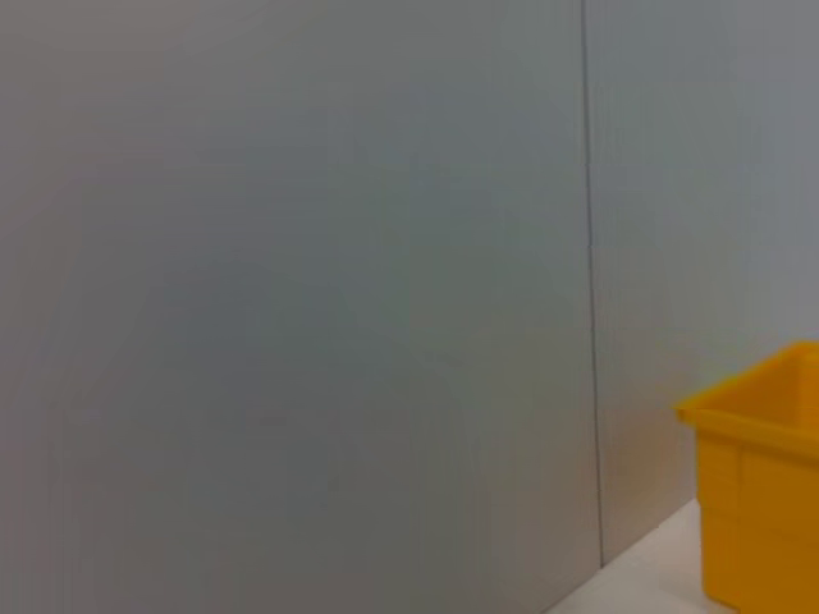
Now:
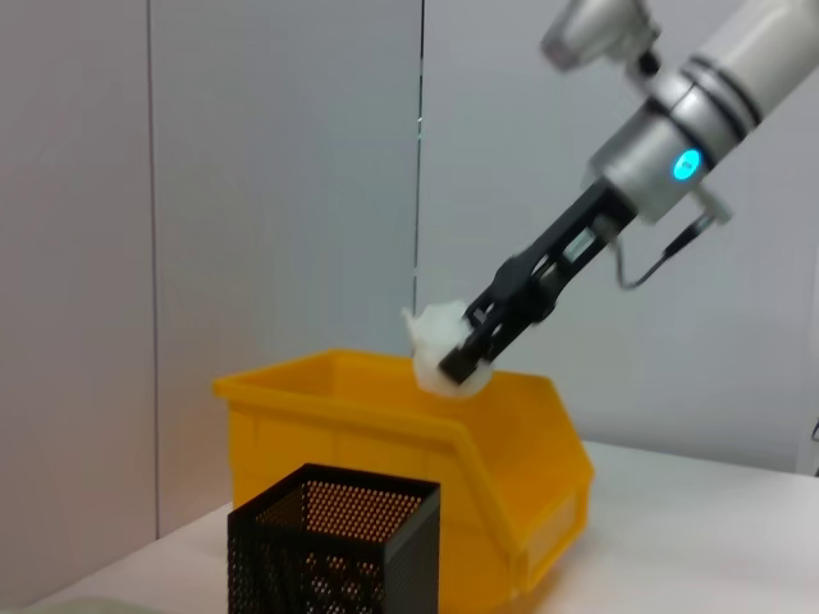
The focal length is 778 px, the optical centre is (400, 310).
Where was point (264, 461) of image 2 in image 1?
[750, 504]
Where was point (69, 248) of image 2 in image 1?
[512, 261]
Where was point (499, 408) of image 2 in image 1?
out of view
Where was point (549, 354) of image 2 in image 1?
out of view
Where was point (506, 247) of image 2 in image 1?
out of view
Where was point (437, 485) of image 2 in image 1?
out of view
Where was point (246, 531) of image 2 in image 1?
out of view
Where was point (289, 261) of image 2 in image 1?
[721, 229]
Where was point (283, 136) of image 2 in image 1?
[715, 75]
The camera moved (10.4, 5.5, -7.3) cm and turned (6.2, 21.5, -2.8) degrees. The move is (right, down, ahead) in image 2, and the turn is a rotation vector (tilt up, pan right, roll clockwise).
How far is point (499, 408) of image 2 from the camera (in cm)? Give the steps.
Match in image 1: out of view, so can't triangulate
Estimated depth ≈ 55.8 cm
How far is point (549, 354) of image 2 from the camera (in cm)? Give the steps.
Match in image 1: out of view, so can't triangulate
Estimated depth ≈ 84.9 cm
